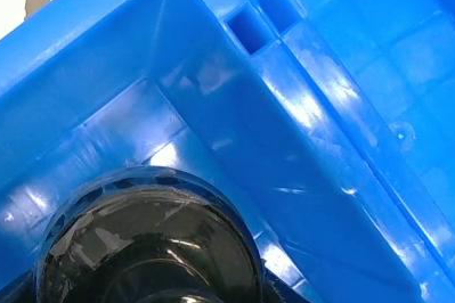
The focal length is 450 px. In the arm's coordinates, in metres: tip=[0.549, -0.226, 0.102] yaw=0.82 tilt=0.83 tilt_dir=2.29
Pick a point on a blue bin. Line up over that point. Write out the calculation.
Blue bin: at (332, 70)
Spot straight below the gripper: (151, 271)
Gap right in the image: about 0.047 m
Gap up in the image: about 0.061 m
Image right, in the arm's axes = (cos(yaw), sin(yaw)) = (cos(0.82), sin(0.82)) = (0.682, 0.731)
Image up, in the arm's axes = (-sin(yaw), cos(yaw)) = (-0.731, 0.682)
Move = gap right * image right + gap up * image up = 0.047 * (0.682, 0.731) + 0.061 * (-0.731, 0.682) = (-0.013, 0.076) m
Target = tip + move = (0.549, -0.226) + (-0.013, 0.076) = (0.536, -0.150) m
Length of the move = sqrt((-0.013)^2 + 0.076^2) = 0.077 m
Lined up to begin with (within 0.02 m)? 0.077 >= 0.02, so no
